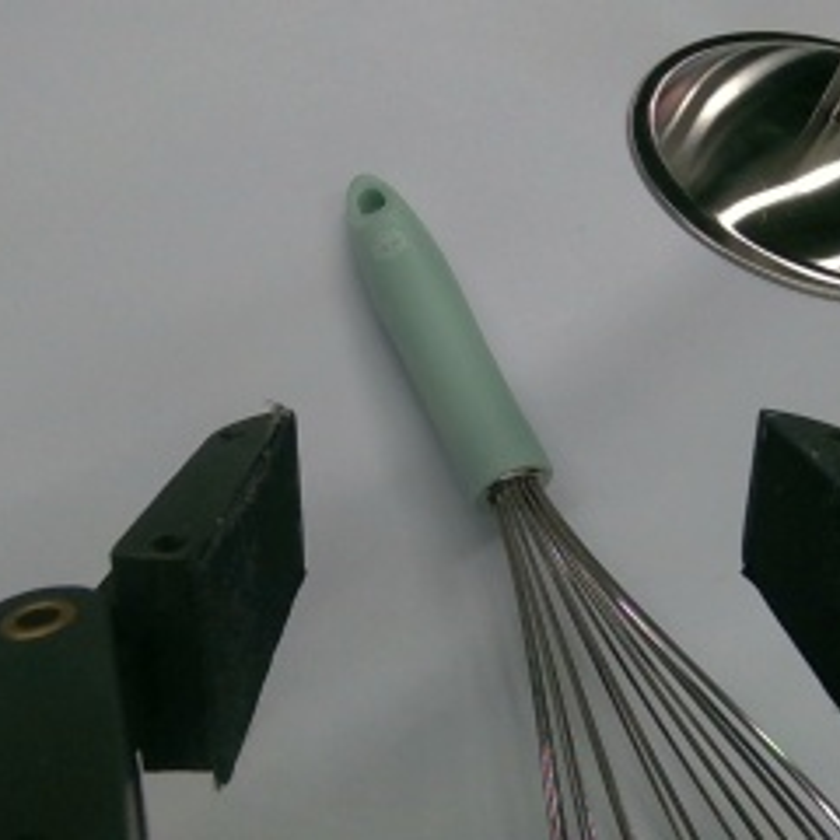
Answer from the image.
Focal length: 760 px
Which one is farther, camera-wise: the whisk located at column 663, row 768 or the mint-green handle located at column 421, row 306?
I think the mint-green handle.

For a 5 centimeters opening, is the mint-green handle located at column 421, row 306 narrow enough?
yes

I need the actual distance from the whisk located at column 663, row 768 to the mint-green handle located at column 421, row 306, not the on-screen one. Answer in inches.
approx 5.2 inches

